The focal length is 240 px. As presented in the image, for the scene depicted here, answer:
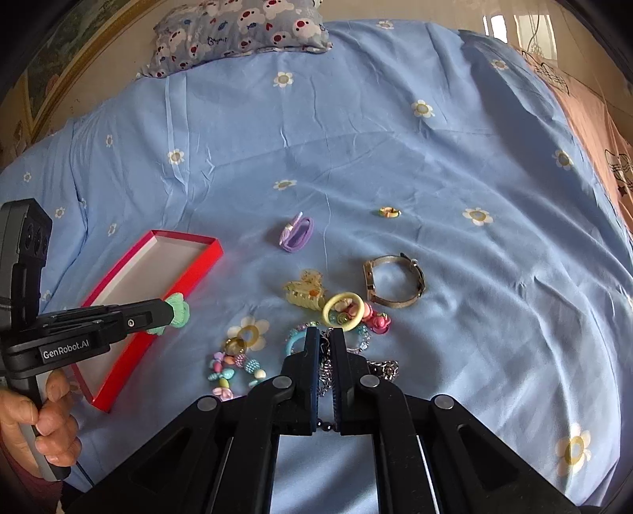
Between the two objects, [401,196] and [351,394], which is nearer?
[351,394]

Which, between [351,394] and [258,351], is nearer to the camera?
[351,394]

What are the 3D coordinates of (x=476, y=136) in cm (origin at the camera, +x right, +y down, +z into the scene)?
(31.6, -27.7, 36.8)

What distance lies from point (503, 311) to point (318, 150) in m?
0.430

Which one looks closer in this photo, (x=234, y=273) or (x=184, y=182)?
(x=234, y=273)

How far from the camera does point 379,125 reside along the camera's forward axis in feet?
1.392

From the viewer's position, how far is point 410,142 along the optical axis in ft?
1.338

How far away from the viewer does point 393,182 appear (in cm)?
37.4

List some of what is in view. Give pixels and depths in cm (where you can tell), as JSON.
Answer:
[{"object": "green bow", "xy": [178, 310], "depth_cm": 17.0}, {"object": "purple bow hair tie", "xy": [297, 233]}, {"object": "patterned pillow", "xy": [237, 31]}, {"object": "yellow ring", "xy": [343, 310]}, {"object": "watch", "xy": [391, 283], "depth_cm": 22.9}, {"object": "small gold ring", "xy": [390, 212]}]

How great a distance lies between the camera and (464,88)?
0.367 metres

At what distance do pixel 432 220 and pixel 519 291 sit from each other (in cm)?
14.2

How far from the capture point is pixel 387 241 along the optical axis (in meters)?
0.264

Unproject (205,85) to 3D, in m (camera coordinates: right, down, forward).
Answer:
(-0.294, -0.472, 0.430)

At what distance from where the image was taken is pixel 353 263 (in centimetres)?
25.4

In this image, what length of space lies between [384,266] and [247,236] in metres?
0.197

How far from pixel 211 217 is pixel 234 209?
1.79 inches

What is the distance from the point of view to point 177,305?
0.171m

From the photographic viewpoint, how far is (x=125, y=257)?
0.343 meters
